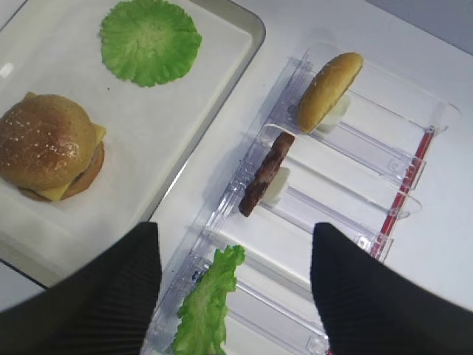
How far from the tips of my gripper is the cheese slice near (x=53, y=194)? Give it in millimeters.
275
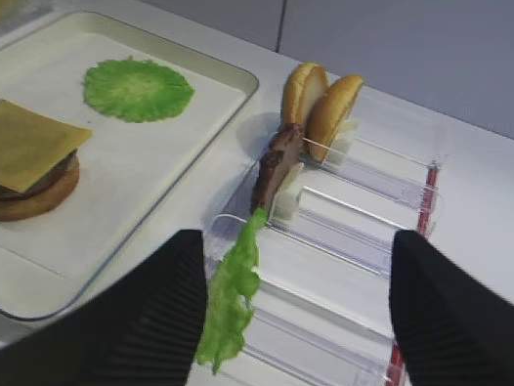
How far from the tips of my gripper is the cheese slice near (x=26, y=141)? Give it in millimeters.
353
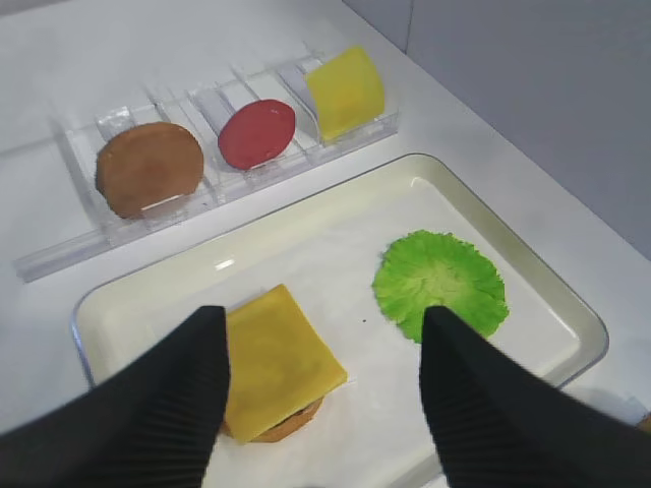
How far from the tips of my gripper is the cheese slice near (x=283, y=368)? Give it in millimeters.
240
